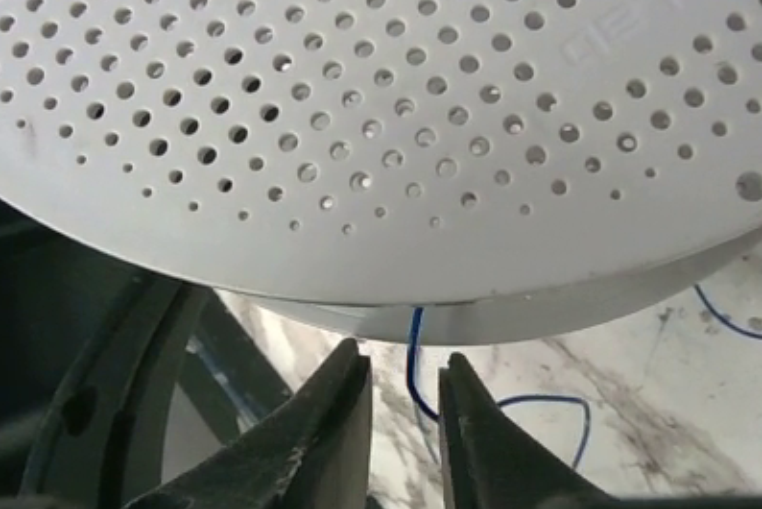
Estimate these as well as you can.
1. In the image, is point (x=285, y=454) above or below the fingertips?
In the image, point (x=285, y=454) is below the fingertips.
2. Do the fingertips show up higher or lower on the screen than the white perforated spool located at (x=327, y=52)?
The fingertips are lower in the photo.
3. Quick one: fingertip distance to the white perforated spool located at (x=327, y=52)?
About 7.6 cm from the white perforated spool located at (x=327, y=52).
